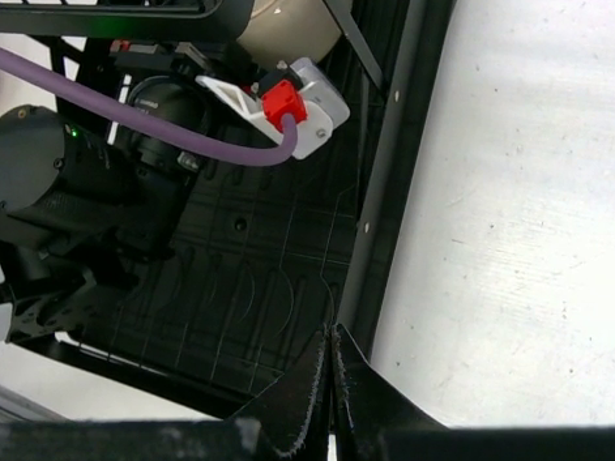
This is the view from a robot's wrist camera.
true distance the point at <400, 0> to the point at <251, 385>: 34 centimeters.
distance camera to the point at <584, 423>: 35 centimeters.
distance camera to the point at <400, 205>: 39 centimeters.
farther one between the point at <603, 324> and the point at <400, 0>: The point at <400, 0>.
depth at the point at <500, 268>: 40 centimeters.
the point at <264, 124> depth (from camera): 29 centimeters.
